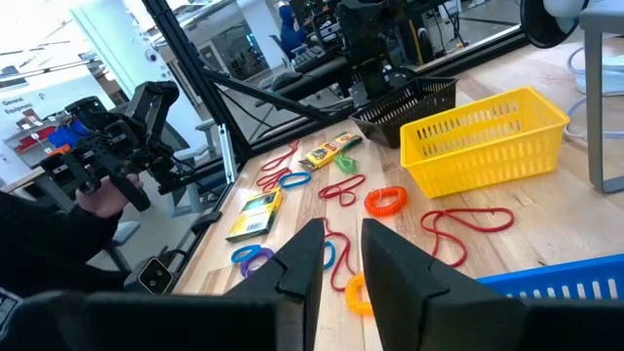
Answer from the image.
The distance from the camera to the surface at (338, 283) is 317 millimeters.
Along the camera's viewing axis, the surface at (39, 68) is 3789 millimeters out.
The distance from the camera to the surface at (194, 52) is 698 millimeters.
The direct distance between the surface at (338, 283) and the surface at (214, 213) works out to 351 millimeters.
